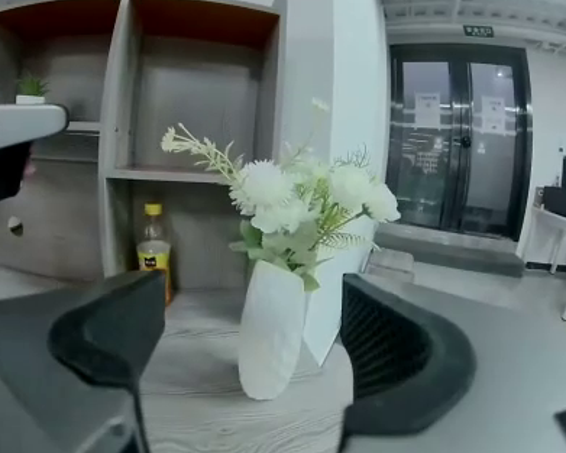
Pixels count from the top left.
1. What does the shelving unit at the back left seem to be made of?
Wood or wood-effect board
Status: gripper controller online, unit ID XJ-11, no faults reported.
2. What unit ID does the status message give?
The unit ID given is XJ-11.
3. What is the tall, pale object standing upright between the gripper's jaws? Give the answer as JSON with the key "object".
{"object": "vase"}
4. What's the straight distance from the yellow-capped bottle @ (154, 248) over to pixel (162, 235)? Give it in cm. Digits only.
2.8
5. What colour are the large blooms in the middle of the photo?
White
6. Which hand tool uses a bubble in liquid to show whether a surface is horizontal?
A spirit level
